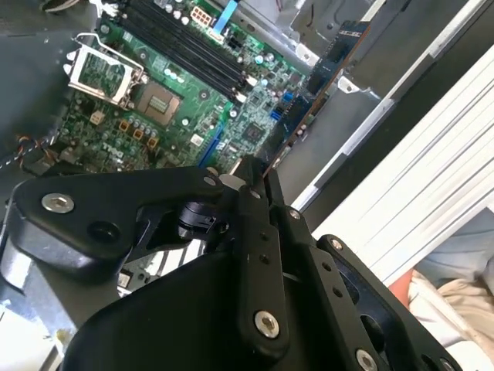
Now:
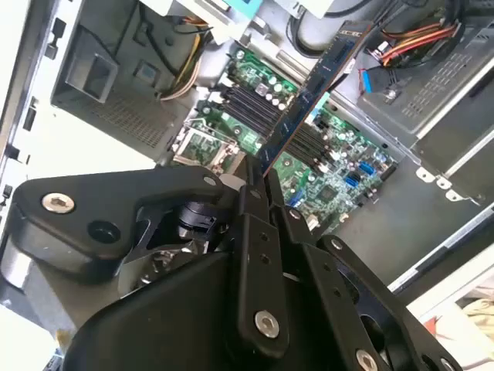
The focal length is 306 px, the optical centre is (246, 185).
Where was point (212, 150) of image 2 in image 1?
[119, 79]
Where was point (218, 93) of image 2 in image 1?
[113, 5]
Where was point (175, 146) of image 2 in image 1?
[67, 67]
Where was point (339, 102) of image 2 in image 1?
[255, 20]
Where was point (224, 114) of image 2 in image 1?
[125, 34]
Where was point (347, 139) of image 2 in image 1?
[268, 64]
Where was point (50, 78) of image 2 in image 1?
out of view
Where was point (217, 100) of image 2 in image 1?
[109, 12]
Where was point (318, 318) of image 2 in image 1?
on the gripper
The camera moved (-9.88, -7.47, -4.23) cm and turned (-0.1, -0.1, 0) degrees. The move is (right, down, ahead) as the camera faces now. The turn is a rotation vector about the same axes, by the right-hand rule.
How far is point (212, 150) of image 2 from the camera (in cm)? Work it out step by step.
Match in image 1: (119, 79)
Lens distortion: small
Without the rotation = (119, 79) rotated by (0.1, 0.1, 0) degrees = (120, 78)
Disparity in x = 120 − 212 = -92 px
Pixels from centre = 120 − 246 = -126 px
Depth = (focal length × move right − pixels from centre × move ahead) ÷ disparity = (306 × (-9.88) − (-126) × (-4.23)) ÷ (-92) = (-3023.28 − 532.98) ÷ (-92) = -3556.26 ÷ (-92) = 38.7 cm
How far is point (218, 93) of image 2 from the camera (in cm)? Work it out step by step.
Match in image 1: (113, 5)
Lens distortion: small
Without the rotation = (113, 5) rotated by (0.1, 0.1, 0) degrees = (113, 4)
Disparity in x = 113 − 218 = -105 px
Pixels from centre = 113 − 246 = -133 px
Depth = (focal length × move right − pixels from centre × move ahead) ÷ disparity = (306 × (-9.88) − (-133) × (-4.23)) ÷ (-105) = (-3023.28 − 562.59) ÷ (-105) = -3585.87 ÷ (-105) = 34.2 cm
